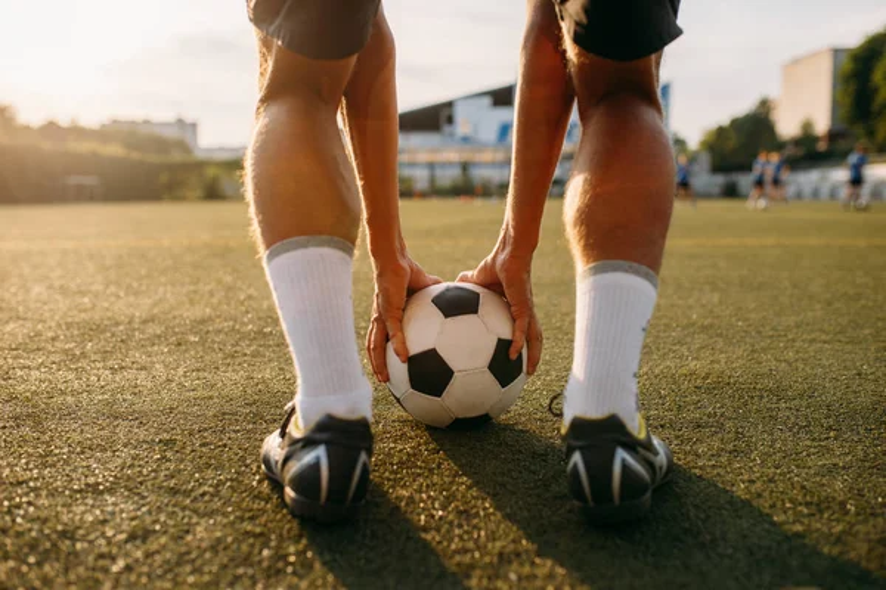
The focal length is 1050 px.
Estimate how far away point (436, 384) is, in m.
1.468
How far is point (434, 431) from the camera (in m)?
1.503
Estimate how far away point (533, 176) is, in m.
1.436
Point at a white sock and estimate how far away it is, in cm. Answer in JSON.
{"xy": [319, 325], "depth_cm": 122.2}
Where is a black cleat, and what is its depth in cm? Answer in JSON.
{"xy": [321, 466], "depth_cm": 118.4}
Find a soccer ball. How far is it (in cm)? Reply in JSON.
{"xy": [457, 357], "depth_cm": 148.2}
